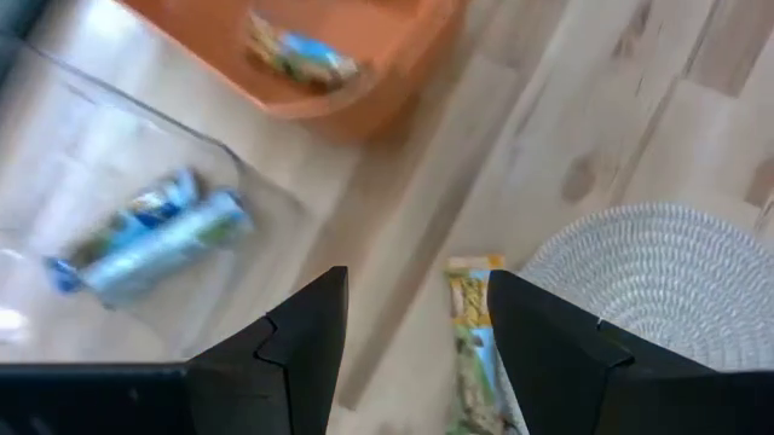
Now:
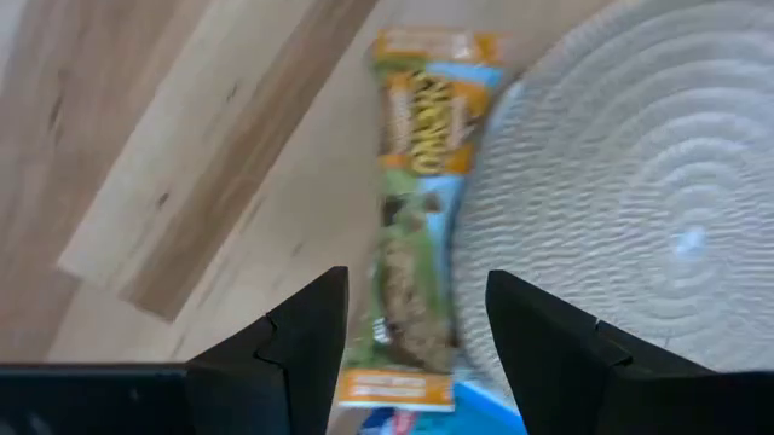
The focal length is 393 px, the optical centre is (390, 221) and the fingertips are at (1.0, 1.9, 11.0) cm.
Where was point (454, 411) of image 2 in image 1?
out of view
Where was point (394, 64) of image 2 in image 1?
[454, 273]
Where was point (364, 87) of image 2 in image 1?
[439, 288]
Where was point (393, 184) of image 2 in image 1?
[459, 331]
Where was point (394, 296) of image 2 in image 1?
[466, 393]
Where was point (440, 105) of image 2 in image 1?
[476, 292]
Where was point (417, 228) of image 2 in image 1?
[473, 355]
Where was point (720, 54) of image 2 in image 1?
[633, 245]
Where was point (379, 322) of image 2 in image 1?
[460, 409]
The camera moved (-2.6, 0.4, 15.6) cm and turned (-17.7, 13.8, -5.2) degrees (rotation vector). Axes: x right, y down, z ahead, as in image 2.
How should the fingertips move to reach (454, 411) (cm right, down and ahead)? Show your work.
Same point in image 1: out of view, so can't triangulate
Depth by eye ≈ 14.8 cm
Right of the camera = (x − centre x) × depth ÷ focal length = (454 − 390) × 14.8 ÷ 393 = 2.4 cm
Down from the camera = (y − centre y) × depth ÷ focal length = (411 − 221) × 14.8 ÷ 393 = 7.2 cm
Offset = (right, down, depth) − fingertips = (2.4, 7.2, 14.8) − (1.0, 1.9, 11.0) = (1.4, 5.3, 3.8) cm
Between the fingers? no
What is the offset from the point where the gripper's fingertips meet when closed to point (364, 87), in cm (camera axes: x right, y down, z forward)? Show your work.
Same point in image 1: (439, 288)
Lens distortion: small
Without the rotation = (439, 288) rotated by (17.7, -13.8, 5.2) degrees = (343, 165)
Disparity in y = 165 − 87 = 78 px
Pixels from centre = 165 − 221 = -56 px
Depth = (focal length × move down − pixels from centre × move ahead) ÷ disparity = (393 × 0.4 − (-56) × 15.6) ÷ 78 = (157.2 − (-873.6)) ÷ 78 = 1030.8 ÷ 78 = 13.2 cm
Right of the camera = (x − centre x) × depth ÷ focal length = (364 − 390) × 13.2 ÷ 393 = -0.9 cm
Down from the camera = (y − centre y) × depth ÷ focal length = (87 − 221) × 13.2 ÷ 393 = -4.5 cm
Offset = (right, down, depth) − fingertips = (-0.9, -4.5, 13.2) − (1.0, 1.9, 11.0) = (-1.9, -6.4, 2.2) cm
Between the fingers? no
